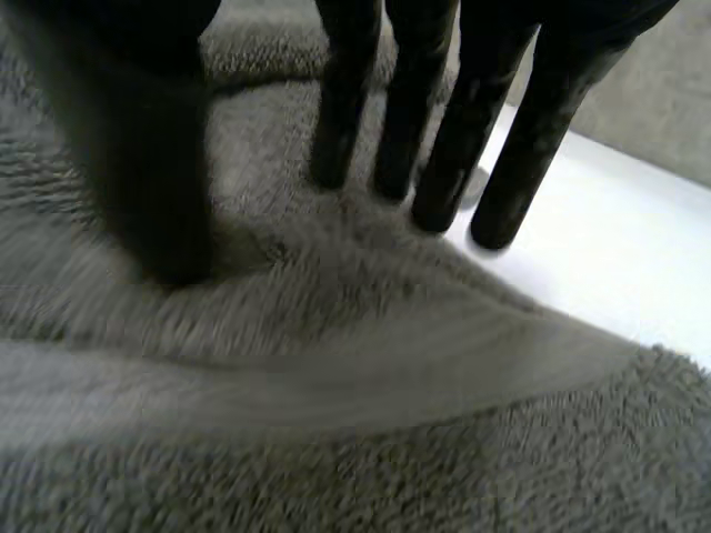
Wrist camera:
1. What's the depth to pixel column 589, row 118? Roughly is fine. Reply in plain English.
From where the picture was taken, pixel column 589, row 118 is about 53 centimetres away.
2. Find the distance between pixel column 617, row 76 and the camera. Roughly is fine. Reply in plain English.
The depth of pixel column 617, row 76 is 50 centimetres.
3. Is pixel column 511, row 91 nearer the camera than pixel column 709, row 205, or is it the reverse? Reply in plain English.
Out of pixel column 511, row 91 and pixel column 709, row 205, closest to the camera is pixel column 709, row 205.
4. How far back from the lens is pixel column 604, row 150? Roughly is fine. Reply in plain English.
The range from the camera to pixel column 604, row 150 is 49 centimetres.
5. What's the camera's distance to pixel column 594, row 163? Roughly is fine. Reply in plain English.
The camera's distance to pixel column 594, row 163 comes out to 46 centimetres.
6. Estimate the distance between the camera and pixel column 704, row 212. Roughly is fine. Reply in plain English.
Pixel column 704, row 212 is at a depth of 41 centimetres.
